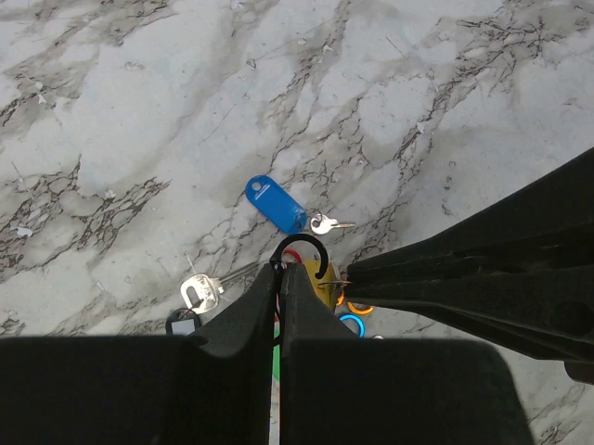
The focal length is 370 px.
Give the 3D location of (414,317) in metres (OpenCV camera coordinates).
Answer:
(0.082, 0.065, 0.261)

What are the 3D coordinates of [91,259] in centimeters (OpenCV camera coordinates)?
(-13.3, 2.0, 23.0)

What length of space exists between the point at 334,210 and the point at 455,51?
16.3cm

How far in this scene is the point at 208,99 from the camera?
0.820 feet

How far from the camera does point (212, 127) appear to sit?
0.817 ft

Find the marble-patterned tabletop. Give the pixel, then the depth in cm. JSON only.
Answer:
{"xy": [139, 120], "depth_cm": 24.2}

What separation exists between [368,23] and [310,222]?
0.522ft

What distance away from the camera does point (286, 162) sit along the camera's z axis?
0.255 metres

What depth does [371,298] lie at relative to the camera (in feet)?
0.437

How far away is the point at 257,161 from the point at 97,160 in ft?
0.340

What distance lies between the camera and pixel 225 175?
24.8 centimetres

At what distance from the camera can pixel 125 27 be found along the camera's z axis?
0.804 ft

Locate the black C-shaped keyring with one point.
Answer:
(304, 253)

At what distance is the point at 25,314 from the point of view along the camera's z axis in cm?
22.1

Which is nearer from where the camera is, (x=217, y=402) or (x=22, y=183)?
(x=217, y=402)

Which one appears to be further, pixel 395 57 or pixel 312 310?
pixel 395 57

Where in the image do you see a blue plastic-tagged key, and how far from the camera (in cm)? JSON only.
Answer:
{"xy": [276, 204], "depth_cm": 24.8}

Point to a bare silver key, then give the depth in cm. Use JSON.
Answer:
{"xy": [200, 292], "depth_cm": 23.9}

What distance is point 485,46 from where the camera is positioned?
11.37 inches

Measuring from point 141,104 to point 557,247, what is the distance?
0.805 feet

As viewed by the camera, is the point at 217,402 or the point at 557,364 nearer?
the point at 217,402
